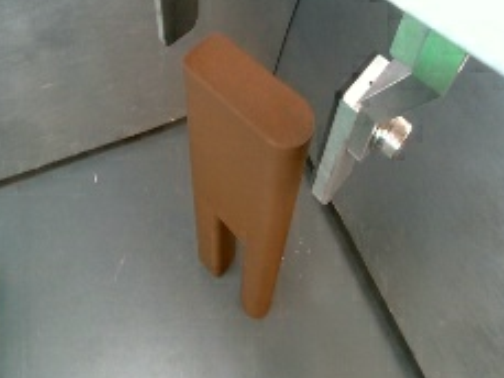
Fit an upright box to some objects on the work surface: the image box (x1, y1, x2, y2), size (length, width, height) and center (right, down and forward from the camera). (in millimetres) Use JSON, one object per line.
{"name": "brown two-legged block", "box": [185, 35, 315, 319], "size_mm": [60, 24, 151], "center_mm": [-6, 8, 207]}

